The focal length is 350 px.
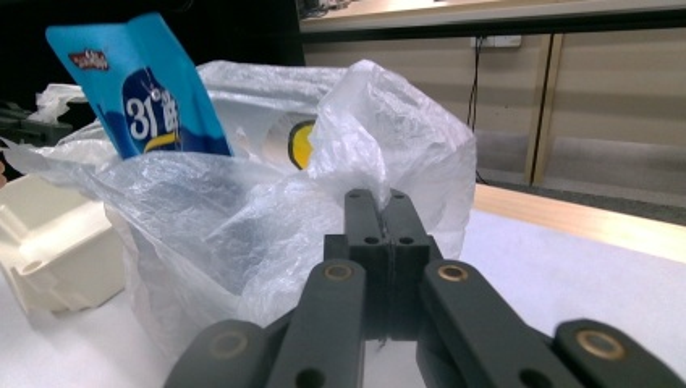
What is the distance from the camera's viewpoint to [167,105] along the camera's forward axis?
20.1 centimetres

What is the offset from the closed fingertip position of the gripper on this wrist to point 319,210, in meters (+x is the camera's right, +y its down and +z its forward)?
(-0.019, 0.001, 0.040)

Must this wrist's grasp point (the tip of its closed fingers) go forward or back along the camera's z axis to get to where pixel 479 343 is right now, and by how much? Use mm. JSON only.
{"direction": "back", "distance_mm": 61}

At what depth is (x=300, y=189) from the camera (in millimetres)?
156

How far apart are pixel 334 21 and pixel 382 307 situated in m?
1.755

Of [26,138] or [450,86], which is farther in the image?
[450,86]

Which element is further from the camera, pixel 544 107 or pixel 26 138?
pixel 544 107

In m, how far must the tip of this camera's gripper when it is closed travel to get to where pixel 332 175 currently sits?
0.040

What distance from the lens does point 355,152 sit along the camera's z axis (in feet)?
0.467

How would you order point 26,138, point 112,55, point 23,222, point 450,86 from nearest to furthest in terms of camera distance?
point 112,55 < point 26,138 < point 23,222 < point 450,86

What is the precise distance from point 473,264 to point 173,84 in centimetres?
28.9

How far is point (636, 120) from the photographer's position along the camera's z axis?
1180 mm

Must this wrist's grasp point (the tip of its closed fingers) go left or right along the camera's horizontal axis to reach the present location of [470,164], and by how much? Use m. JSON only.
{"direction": "right", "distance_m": 0.053}

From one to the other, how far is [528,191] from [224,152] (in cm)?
151.8

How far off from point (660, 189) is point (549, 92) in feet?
1.887

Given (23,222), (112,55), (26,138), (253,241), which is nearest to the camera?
(253,241)

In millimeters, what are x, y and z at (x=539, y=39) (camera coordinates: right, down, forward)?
(684, -535, 1211)

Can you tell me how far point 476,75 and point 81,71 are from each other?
1405mm

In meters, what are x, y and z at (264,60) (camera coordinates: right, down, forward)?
(-0.351, -0.600, 1.582)

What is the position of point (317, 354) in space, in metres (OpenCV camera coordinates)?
(-0.004, 0.023, 0.050)

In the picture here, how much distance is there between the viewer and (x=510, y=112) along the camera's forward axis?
4.555 ft

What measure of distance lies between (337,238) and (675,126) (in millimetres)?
1516

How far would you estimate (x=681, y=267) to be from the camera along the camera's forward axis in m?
0.292

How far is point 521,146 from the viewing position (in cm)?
150.8

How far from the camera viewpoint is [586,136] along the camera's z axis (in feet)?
4.222

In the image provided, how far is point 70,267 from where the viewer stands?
33.8 cm

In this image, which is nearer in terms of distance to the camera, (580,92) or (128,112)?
(128,112)
